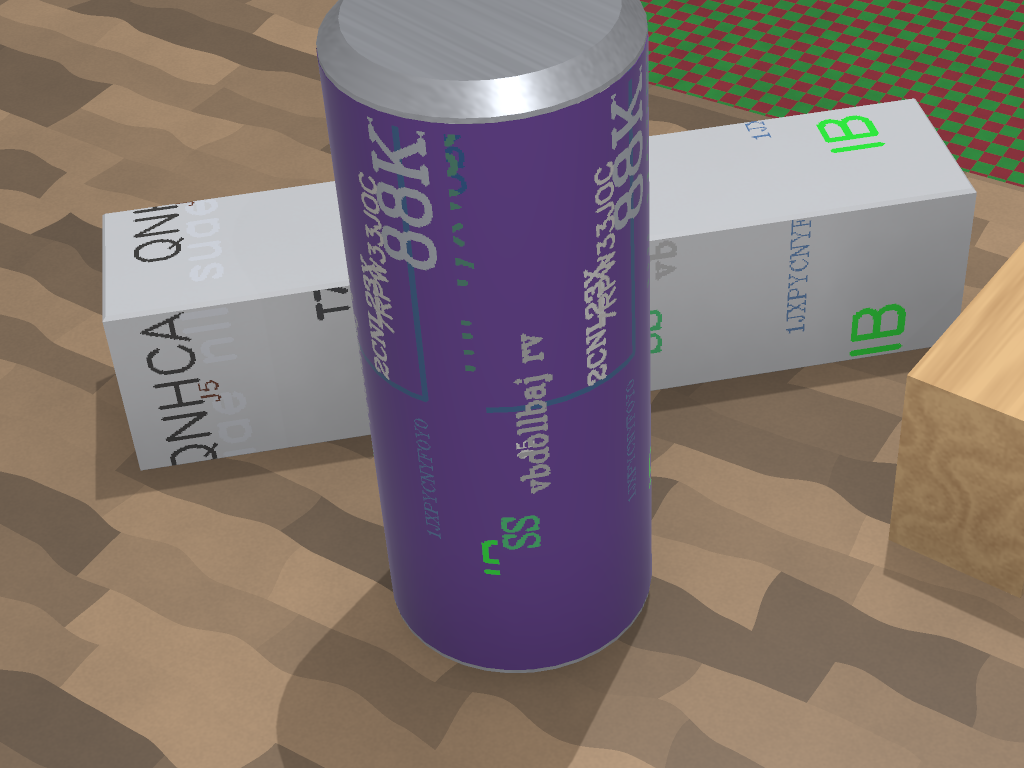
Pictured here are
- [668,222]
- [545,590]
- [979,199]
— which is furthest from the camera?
[979,199]

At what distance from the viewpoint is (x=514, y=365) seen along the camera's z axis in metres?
0.302

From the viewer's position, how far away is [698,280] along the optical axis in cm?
40.0

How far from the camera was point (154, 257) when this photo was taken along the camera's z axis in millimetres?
395

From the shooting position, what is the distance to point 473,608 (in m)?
0.343

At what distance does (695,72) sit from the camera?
7.136ft

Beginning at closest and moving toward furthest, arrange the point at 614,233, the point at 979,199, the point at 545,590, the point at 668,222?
the point at 614,233, the point at 545,590, the point at 668,222, the point at 979,199

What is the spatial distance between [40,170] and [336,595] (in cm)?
18.9

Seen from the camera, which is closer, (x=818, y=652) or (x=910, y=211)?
(x=818, y=652)

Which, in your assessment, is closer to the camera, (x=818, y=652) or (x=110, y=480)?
(x=818, y=652)

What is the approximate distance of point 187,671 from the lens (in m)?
0.363

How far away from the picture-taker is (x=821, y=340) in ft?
1.371

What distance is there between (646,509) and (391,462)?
0.052 m

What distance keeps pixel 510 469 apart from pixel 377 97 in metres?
0.075

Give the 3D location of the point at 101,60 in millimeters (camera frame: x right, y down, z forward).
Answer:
(-124, -97, 549)

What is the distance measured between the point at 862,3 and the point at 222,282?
2008 mm

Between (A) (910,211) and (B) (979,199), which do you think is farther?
(B) (979,199)

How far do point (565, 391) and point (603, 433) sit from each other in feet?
0.051

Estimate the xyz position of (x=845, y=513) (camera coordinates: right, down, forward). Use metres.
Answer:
(0.071, 0.027, 0.387)

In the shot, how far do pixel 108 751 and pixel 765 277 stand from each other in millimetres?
172

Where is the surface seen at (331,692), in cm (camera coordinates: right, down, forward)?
(-3.5, 6.0, 35.7)

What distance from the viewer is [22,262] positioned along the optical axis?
1.549ft

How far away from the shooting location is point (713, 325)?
410 mm
